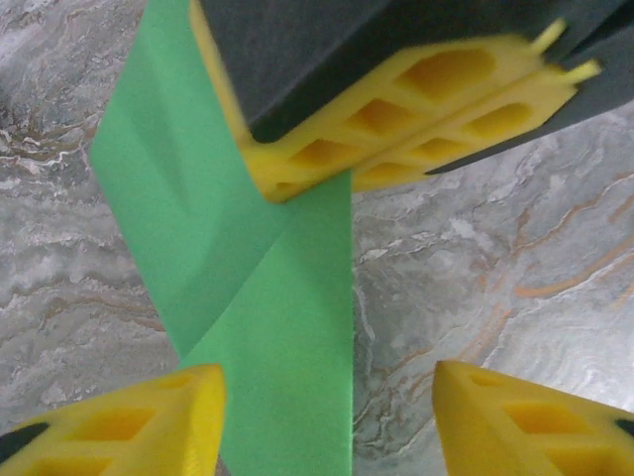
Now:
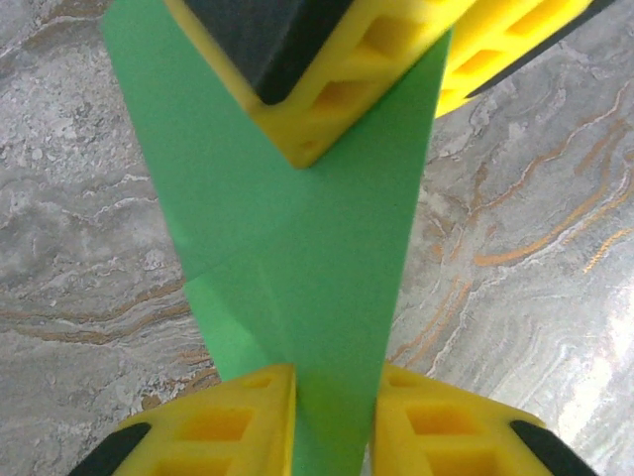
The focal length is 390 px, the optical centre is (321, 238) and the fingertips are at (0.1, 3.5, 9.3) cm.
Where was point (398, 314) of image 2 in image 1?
[445, 332]
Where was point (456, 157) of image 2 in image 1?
[502, 202]
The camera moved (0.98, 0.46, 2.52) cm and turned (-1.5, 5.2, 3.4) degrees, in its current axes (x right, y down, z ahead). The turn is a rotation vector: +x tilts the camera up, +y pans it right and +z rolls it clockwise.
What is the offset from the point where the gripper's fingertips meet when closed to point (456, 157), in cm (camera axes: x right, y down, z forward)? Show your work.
Match in image 1: (502, 202)
Lens distortion: small
Corrected for the turn = (502, 202) rotated by (1.5, -5.2, -3.4) degrees = (458, 184)
Disparity in y = 184 - 157 = 27 px
Pixels from centre = 184 - 238 = -54 px
Depth = (focal length × move down - pixels from centre × move ahead) / disparity = (390 × 0.46 - (-54) × 2.52) / 27 = (179.4 - (-136.08)) / 27 = 315.48 / 27 = 11.7 cm
Right of the camera = (x - centre x) × depth / focal length = (456 - 321) × 11.7 / 390 = 4.0 cm
Down from the camera = (y - centre y) × depth / focal length = (157 - 238) × 11.7 / 390 = -2.4 cm
Offset = (right, down, depth) - fingertips = (4.0, -2.4, 11.7) - (0.1, 3.5, 9.3) = (3.9, -5.9, 2.4) cm
Is that point where the fingertips would close? no
